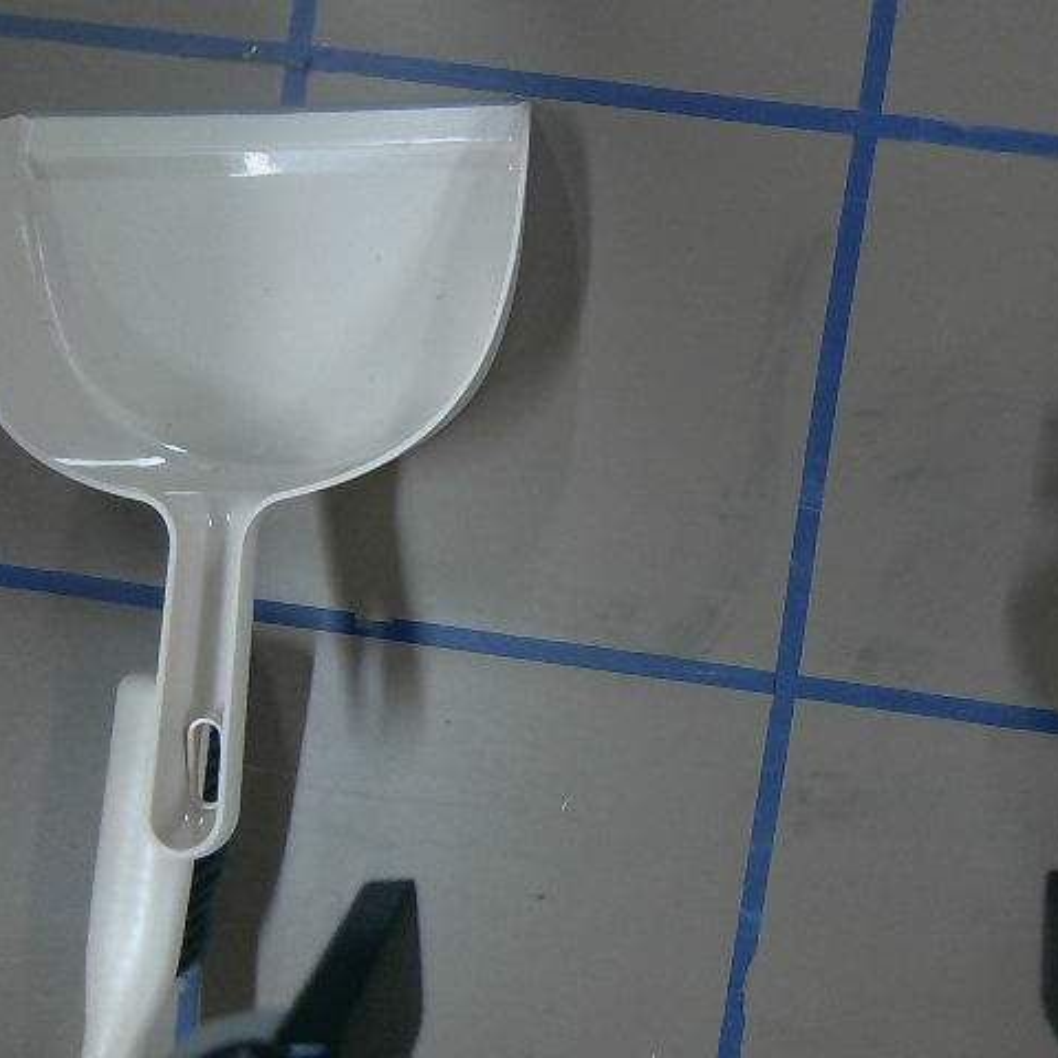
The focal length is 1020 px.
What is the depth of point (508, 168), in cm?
42.2
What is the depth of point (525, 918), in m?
0.448
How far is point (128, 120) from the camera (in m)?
0.430
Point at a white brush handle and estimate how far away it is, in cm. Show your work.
Pixel: (142, 880)
Opposite edges: (95, 864), (190, 875)
Size in the image = sqrt((190 - 95)^2 + (875 - 864)^2) = 96 px
Real size: about 3.7 cm
Depth = focal length * real size / size in the image = 1020 * 3.7 / 96 = 39.3 cm
